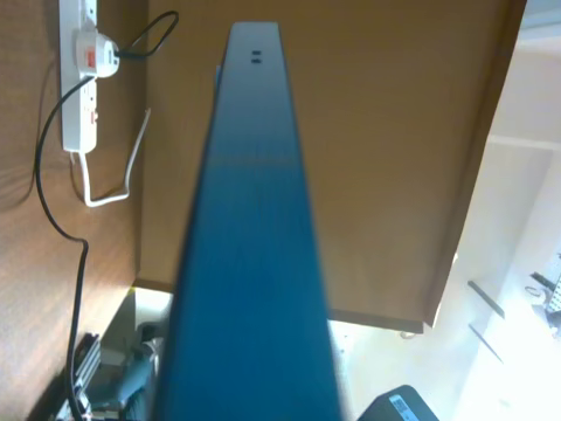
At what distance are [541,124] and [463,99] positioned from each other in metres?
1.804

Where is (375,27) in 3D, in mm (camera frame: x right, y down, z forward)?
(203, -393, 828)

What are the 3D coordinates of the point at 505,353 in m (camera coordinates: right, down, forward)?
(1.525, 0.974, 2.665)

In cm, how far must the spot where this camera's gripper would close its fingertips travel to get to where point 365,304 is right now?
96.7

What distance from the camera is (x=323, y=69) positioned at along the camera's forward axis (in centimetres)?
84.2

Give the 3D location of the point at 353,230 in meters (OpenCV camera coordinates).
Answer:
(0.178, 0.050, 0.950)

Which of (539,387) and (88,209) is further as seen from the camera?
(539,387)

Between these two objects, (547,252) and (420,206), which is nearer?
(420,206)

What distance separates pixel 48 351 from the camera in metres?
0.501

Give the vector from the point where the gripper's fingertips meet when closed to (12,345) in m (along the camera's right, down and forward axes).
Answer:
(-0.300, 0.121, 0.316)

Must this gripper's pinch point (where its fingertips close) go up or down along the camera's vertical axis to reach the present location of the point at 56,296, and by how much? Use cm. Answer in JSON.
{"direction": "down", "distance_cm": 8.6}

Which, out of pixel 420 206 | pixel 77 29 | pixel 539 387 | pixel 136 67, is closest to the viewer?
pixel 77 29

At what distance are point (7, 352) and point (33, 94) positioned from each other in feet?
0.953

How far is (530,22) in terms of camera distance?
66.85 inches

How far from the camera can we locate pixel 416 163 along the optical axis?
2.972 feet

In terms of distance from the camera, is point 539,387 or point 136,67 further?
point 539,387

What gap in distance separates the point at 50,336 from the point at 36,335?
0.045 meters

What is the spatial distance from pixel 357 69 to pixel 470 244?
211.1cm

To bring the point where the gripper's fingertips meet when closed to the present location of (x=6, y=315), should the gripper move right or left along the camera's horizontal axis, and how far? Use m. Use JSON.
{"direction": "left", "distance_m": 0.292}

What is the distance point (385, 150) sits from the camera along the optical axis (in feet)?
2.932

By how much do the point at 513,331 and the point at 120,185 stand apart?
2.784m

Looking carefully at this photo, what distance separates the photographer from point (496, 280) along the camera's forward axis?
2.629 m

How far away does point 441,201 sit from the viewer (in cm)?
93.5

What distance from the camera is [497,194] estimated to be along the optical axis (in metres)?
2.485

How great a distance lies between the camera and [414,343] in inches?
110.65

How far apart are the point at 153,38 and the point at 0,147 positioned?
0.570m

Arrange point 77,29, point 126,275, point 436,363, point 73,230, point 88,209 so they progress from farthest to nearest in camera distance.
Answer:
point 436,363 > point 126,275 > point 88,209 > point 73,230 > point 77,29
